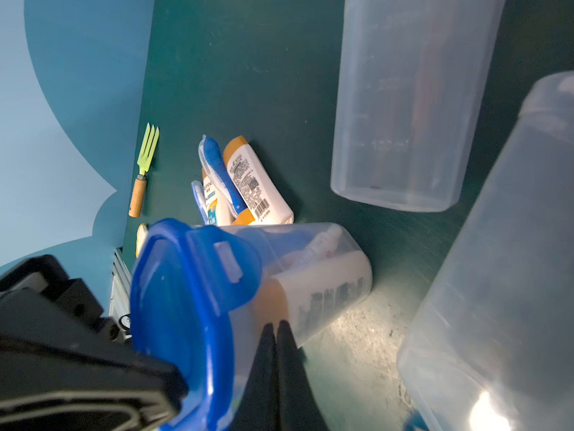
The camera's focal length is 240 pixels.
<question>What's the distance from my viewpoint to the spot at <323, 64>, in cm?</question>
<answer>22.1 cm.</answer>
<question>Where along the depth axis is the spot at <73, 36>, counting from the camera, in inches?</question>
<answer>17.3 in.</answer>
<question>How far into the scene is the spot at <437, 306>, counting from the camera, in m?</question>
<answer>0.123 m.</answer>
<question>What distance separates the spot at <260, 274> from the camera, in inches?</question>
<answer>4.3 in.</answer>
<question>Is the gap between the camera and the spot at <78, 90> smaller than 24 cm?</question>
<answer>No.</answer>
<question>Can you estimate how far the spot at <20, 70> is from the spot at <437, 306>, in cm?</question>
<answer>71.1 cm.</answer>
